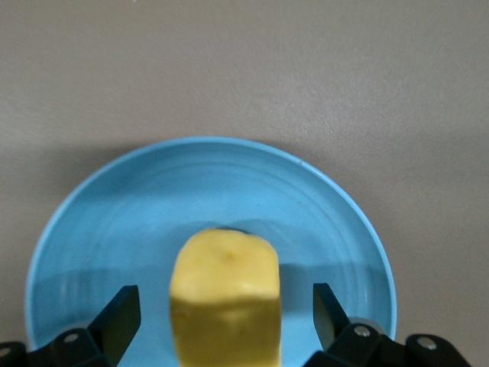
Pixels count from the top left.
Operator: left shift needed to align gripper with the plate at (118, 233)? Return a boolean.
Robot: true
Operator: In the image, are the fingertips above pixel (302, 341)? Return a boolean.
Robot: true
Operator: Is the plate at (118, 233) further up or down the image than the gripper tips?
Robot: up
